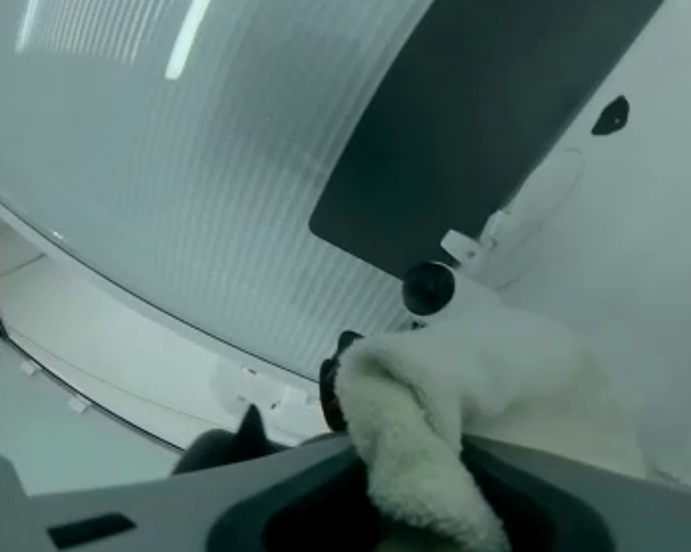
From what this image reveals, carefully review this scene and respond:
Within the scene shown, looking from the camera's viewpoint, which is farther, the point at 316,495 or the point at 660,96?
the point at 660,96

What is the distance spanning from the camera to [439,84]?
1.132 feet

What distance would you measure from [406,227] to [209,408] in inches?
67.56

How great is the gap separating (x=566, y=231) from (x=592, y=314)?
113mm

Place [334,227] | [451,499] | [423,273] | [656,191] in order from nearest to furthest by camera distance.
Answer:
[451,499] → [656,191] → [423,273] → [334,227]

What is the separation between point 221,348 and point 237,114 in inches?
20.50

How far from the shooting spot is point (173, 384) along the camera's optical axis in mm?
1651

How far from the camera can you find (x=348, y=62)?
40.2 centimetres

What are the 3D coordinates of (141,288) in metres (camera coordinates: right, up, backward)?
(-0.493, -0.026, -0.689)

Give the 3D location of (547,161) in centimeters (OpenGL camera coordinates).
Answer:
(27.9, 17.0, -35.3)

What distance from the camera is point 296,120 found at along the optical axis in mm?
458

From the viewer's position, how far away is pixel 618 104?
0.241m

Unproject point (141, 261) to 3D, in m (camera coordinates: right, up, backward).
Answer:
(-0.465, 0.036, -0.650)

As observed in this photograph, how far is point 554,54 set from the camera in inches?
11.31

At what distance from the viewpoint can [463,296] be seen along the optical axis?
0.994ft

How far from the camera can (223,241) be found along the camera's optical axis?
58.8 cm

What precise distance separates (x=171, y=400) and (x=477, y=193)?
1868mm

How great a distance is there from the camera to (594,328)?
179 millimetres

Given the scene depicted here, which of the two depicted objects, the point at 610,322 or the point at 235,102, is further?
the point at 235,102

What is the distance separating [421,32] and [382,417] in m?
0.430

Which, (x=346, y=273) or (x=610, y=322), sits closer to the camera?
(x=610, y=322)

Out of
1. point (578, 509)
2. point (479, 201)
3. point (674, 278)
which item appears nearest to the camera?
point (578, 509)

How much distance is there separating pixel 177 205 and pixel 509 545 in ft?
2.184
